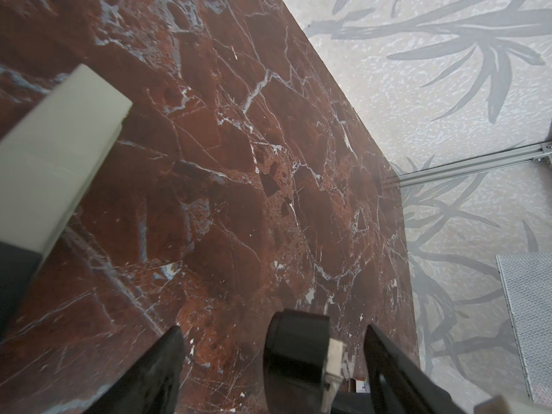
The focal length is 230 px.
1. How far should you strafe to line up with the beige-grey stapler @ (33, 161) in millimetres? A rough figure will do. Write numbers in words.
left seventy-seven millimetres
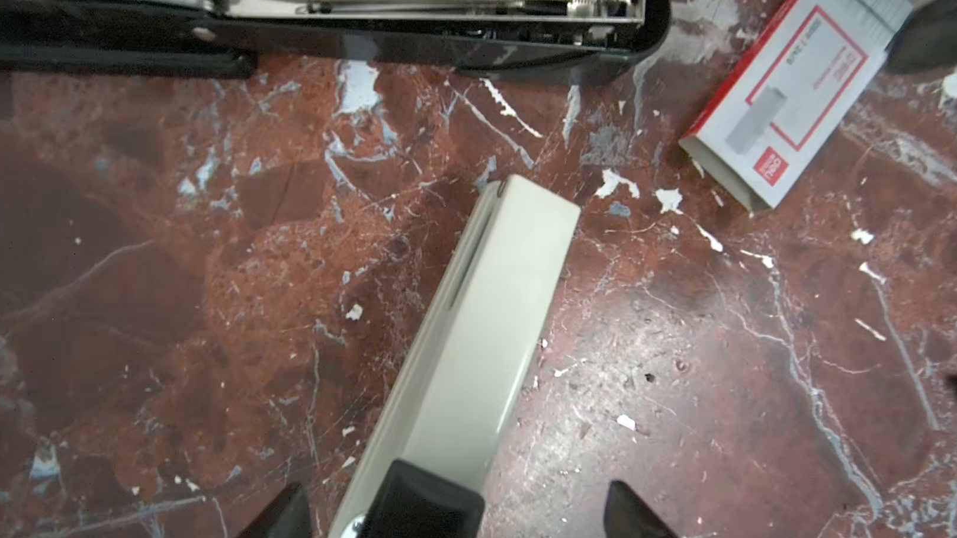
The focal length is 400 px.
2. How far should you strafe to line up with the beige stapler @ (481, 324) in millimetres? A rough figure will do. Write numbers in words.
right eight millimetres
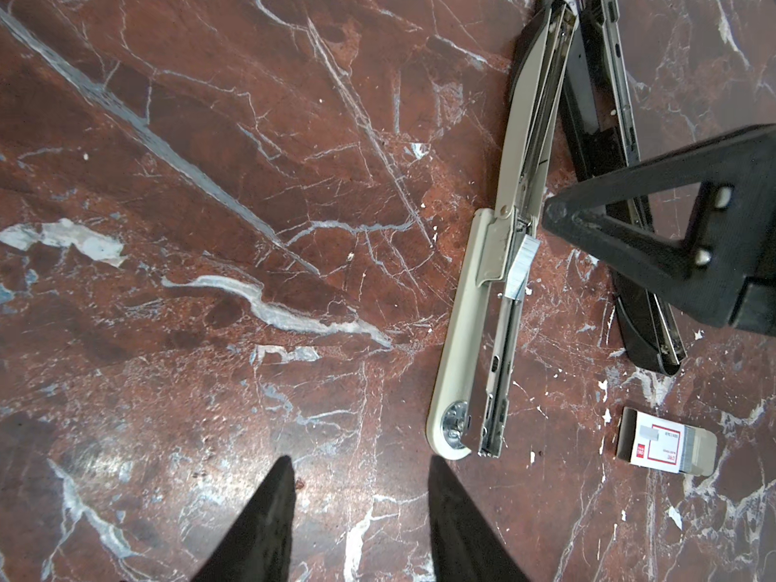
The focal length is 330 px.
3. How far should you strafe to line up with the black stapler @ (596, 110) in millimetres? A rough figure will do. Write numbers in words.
right one hundred seventy-eight millimetres
